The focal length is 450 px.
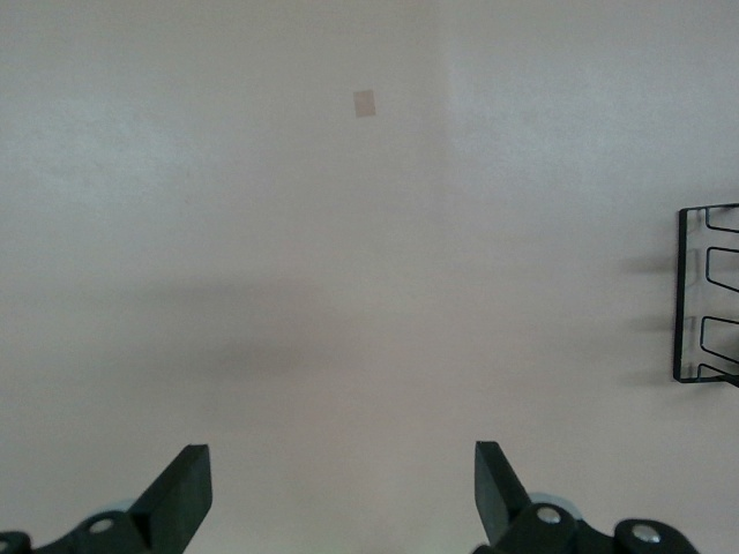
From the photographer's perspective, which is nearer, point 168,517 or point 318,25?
point 168,517

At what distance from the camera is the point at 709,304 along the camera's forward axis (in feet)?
1.85

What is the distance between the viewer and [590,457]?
1.987 ft

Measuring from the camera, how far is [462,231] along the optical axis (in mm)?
555

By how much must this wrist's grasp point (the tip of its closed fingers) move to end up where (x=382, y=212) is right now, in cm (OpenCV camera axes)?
(2.2, -14.8, 38.9)

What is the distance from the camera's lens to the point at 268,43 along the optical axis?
1.709ft

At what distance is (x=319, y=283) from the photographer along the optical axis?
1.877 ft

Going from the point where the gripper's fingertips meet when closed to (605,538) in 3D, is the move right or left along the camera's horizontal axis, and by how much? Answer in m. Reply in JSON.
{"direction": "right", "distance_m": 0.064}

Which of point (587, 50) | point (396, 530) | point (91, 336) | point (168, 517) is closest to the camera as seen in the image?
point (168, 517)

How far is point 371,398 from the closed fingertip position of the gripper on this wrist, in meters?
0.45

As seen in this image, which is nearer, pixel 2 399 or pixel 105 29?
pixel 105 29

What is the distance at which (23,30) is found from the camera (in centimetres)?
52.6

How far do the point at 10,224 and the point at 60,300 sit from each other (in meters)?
0.11

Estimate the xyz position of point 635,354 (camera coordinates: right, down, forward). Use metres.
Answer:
(0.341, 0.095, 0.578)

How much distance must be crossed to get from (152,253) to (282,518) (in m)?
0.41

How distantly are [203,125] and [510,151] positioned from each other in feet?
1.22

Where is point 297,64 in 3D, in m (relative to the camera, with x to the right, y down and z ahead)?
(-0.089, -0.257, 0.524)

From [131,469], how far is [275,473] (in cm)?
20.7

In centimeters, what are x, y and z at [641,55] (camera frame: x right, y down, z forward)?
(31.0, -26.1, 51.2)

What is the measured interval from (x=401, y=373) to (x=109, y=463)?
1.427 ft

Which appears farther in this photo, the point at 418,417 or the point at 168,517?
the point at 418,417

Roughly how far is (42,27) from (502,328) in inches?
26.19

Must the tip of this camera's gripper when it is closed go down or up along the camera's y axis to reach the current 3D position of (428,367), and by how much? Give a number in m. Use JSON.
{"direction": "down", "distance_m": 0.050}

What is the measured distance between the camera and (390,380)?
23.38 inches

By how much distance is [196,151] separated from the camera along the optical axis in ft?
1.79

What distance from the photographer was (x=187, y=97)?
21.05 inches

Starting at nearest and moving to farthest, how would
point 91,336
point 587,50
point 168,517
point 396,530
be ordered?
point 168,517 < point 587,50 < point 91,336 < point 396,530
